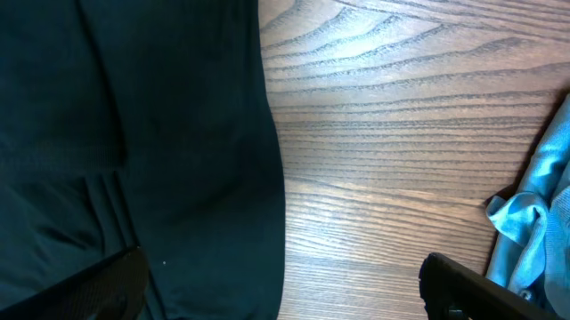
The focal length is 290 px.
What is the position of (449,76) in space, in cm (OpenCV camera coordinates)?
(11.2, -5.8, 19.7)

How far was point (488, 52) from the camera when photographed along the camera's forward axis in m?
0.19

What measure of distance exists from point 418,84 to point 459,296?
0.16 meters

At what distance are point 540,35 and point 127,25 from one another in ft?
0.86

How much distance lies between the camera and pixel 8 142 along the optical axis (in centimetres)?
17.3

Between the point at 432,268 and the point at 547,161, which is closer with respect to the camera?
the point at 432,268

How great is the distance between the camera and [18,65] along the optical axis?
0.536 feet

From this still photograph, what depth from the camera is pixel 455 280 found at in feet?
0.25

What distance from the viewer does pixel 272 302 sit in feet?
0.84

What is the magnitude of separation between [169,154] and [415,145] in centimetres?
17.7

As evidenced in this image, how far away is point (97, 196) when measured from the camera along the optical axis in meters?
0.20

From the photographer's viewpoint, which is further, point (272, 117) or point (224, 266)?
point (224, 266)

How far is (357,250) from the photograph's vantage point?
24.8 cm

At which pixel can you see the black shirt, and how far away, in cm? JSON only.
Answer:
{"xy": [134, 133], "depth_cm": 19.3}

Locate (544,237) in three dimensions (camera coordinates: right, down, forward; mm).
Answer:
(190, 57, 211)

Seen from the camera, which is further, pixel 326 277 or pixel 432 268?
pixel 326 277

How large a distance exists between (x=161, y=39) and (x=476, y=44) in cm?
20.3

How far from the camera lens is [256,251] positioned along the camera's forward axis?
23.7 centimetres
